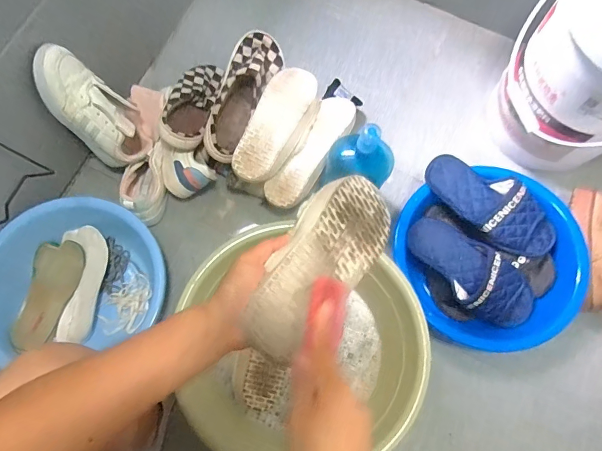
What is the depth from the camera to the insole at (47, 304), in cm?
78.7
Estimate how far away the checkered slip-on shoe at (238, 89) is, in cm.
77.8
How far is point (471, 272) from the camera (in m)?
0.720
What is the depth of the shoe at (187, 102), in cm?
82.6
